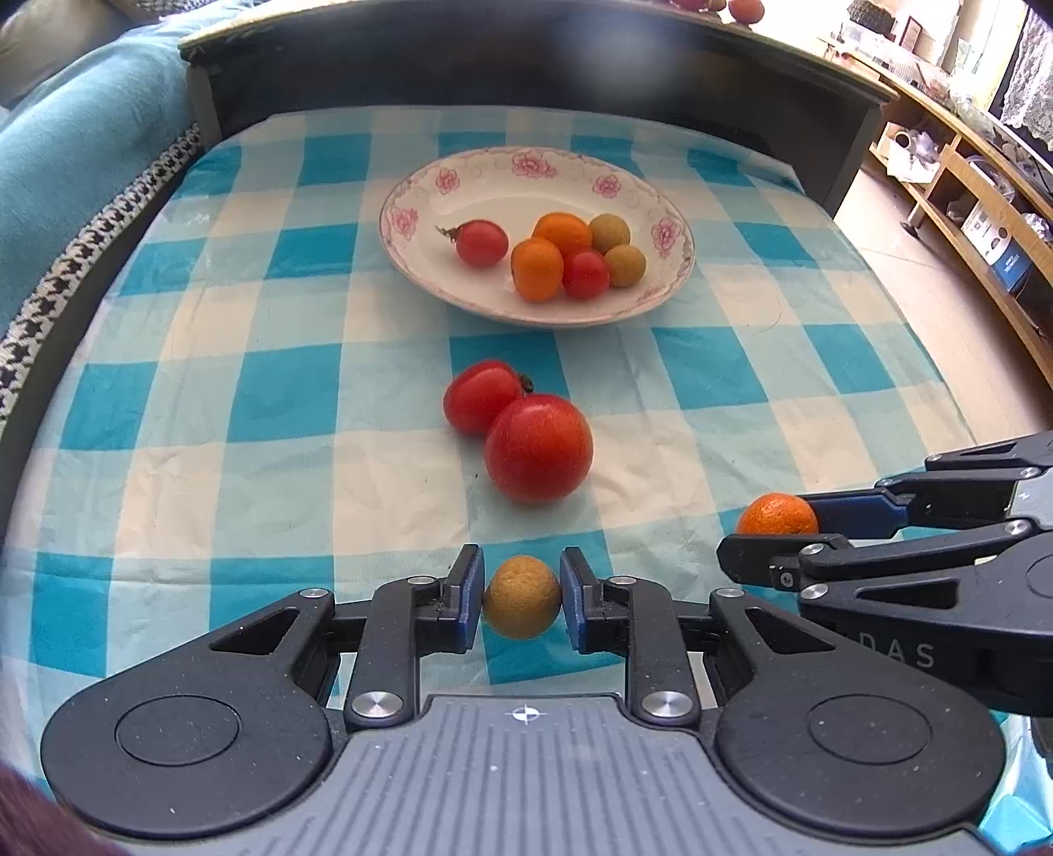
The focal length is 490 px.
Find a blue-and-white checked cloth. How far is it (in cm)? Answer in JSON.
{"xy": [283, 394], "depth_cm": 21.7}
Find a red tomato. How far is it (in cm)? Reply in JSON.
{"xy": [480, 394], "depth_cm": 20.4}
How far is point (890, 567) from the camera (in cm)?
9.6
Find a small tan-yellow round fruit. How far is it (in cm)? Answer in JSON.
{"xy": [522, 596], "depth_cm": 13.4}
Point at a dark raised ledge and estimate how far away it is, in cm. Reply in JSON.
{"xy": [526, 59], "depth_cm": 29.7}
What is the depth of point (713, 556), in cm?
19.8
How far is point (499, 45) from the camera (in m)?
0.283
